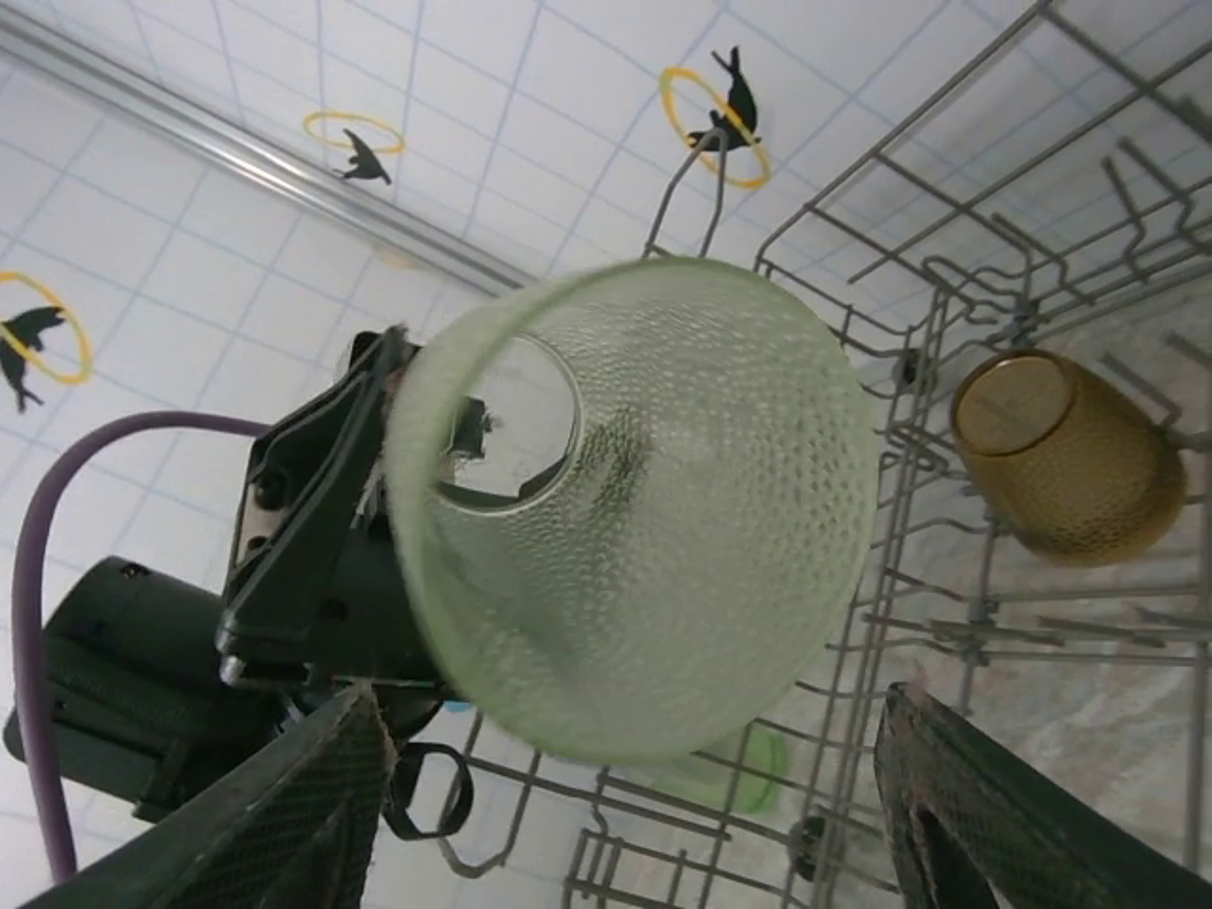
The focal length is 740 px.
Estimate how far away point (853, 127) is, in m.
0.447
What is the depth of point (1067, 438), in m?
0.270
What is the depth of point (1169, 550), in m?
0.336
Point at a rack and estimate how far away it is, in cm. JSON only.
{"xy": [1033, 249], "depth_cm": 46.4}
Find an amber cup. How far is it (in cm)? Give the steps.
Location: (1065, 457)
Opposite edges: (962, 380), (1159, 538)
Apparent size = sqrt((1159 - 962)^2 + (538 - 380)^2) = 253 px
Actual size ≈ 9.8 cm
Depth = focal length * actual size / apparent size = 740 * 9.8 / 253 = 28.7 cm
